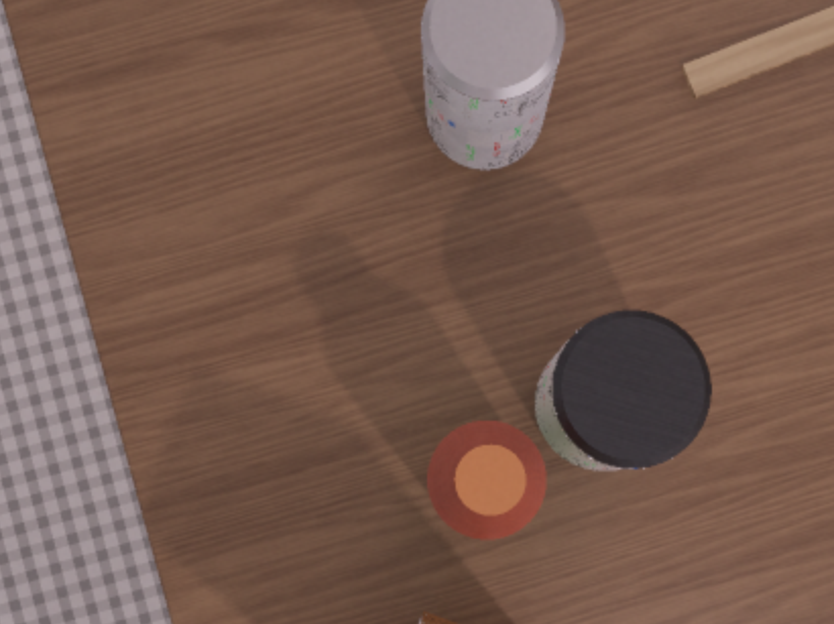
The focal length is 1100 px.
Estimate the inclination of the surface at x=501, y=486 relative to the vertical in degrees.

about 90 degrees

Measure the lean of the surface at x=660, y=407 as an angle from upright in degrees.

about 90 degrees

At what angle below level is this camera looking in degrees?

about 81 degrees

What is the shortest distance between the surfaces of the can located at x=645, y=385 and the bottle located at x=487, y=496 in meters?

about 0.014m

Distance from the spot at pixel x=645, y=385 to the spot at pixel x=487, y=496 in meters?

about 0.098m

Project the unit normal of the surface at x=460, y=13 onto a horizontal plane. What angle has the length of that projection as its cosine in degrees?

about 90 degrees

